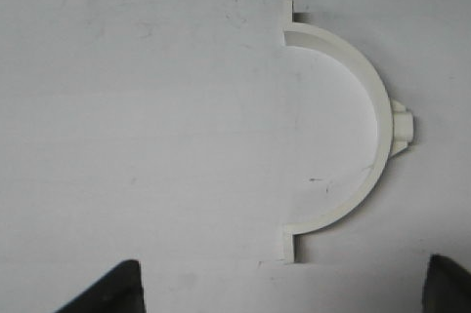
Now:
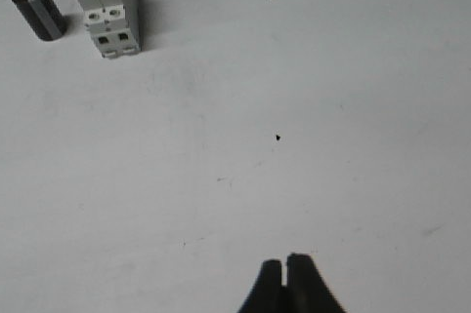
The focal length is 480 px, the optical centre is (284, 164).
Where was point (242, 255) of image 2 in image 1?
[332, 294]
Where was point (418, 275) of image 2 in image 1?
out of view
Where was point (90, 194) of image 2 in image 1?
[146, 168]
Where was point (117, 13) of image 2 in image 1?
out of view
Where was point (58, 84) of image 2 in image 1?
out of view
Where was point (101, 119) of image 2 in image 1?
[162, 55]
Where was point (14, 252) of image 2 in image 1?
[52, 230]
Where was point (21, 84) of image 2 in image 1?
out of view
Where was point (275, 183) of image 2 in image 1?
[386, 200]
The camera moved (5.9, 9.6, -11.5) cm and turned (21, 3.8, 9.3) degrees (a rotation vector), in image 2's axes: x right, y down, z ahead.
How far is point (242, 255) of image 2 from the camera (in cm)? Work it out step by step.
Same point in image 1: (332, 294)
Lens distortion: small
With the camera's turn undone = (332, 294) rotated by (-21, -3.8, -9.3) degrees = (346, 503)
Disparity in y = 503 - 255 = 248 px
Pixels from centre = 503 - 164 = 339 px
Depth = (focal length · move down - pixels from centre · move ahead) / disparity = (480 · 9.6 - 339 · (-11.5)) / 248 = (4608 - (-3898.5)) / 248 = 8506.5 / 248 = 34.3 cm
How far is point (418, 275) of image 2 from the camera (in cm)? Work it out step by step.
Same point in image 1: out of view, so can't triangulate
Depth ≈ 32.8 cm
